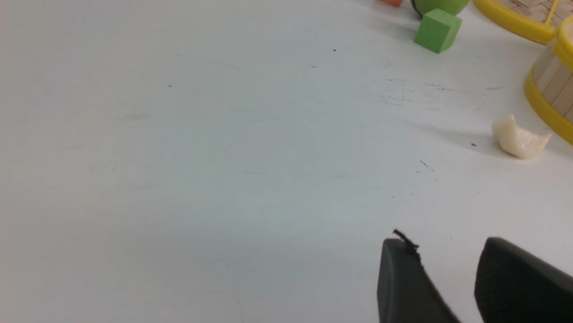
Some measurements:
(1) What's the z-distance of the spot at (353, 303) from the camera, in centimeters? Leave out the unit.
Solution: 22.9
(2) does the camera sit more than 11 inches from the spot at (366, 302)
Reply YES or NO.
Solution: NO
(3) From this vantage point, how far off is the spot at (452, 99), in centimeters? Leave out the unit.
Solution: 40.8
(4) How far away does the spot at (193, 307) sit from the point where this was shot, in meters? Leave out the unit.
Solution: 0.213
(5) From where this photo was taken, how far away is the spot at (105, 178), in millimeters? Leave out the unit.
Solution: 268
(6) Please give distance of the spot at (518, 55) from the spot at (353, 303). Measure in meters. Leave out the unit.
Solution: 0.435
